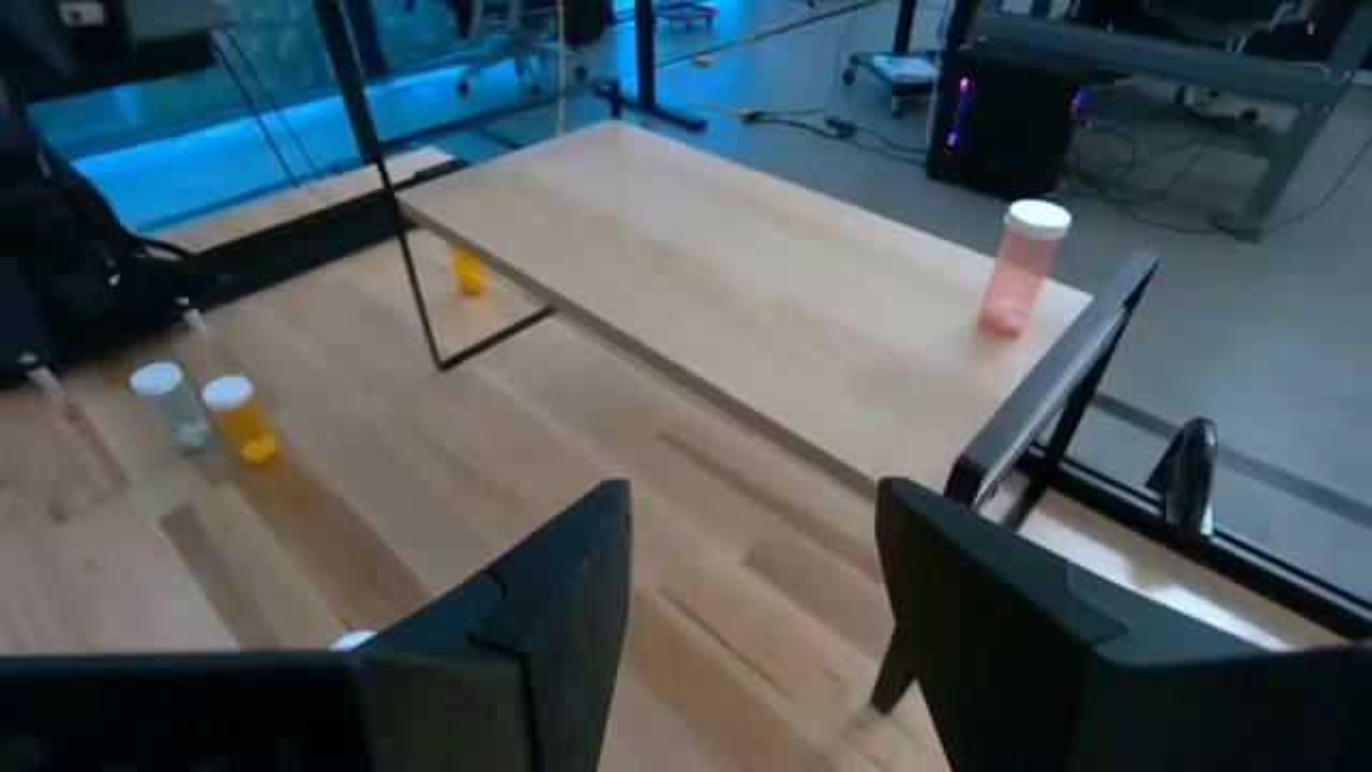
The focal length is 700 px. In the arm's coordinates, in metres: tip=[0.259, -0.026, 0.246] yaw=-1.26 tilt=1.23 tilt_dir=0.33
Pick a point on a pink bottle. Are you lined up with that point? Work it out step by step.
Pink bottle: pixel (1036, 217)
Going straight down, the gripper lands: below the image
Offset right in the image ≈ 0.138 m
Offset up in the image ≈ 0.216 m
Image right, in the arm's axes = (cos(yaw), sin(yaw)) = (cos(-1.26), sin(-1.26)) = (0.306, -0.952)
Image up, in the arm's axes = (-sin(yaw), cos(yaw)) = (0.952, 0.306)
Move = offset right × image right + offset up × image up = 0.138 × (0.306, -0.952) + 0.216 × (0.952, 0.306) = (0.248, -0.065) m
Goal = tip + move = (0.259, -0.026) + (0.248, -0.065) = (0.507, -0.091) m
Distance to move = √(0.248² + (-0.065)²) = 0.256 m
Lined up (within 0.02 m)? 0.256 ≥ 0.02, so no
